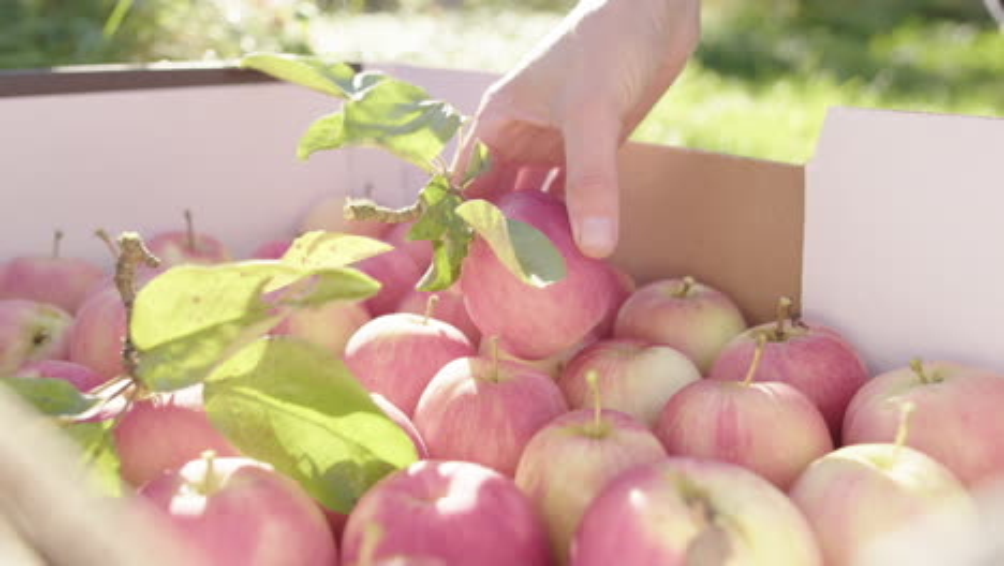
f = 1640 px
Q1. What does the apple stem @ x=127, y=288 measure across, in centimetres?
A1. 0.6 centimetres

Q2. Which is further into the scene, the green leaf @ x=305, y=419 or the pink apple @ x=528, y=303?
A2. the pink apple

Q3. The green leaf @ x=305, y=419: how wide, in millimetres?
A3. 44 millimetres

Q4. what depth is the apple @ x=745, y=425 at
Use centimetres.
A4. 62.5 centimetres

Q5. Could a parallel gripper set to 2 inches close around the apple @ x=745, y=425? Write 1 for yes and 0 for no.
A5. 0

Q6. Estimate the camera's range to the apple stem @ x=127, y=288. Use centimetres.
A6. 60.3 centimetres

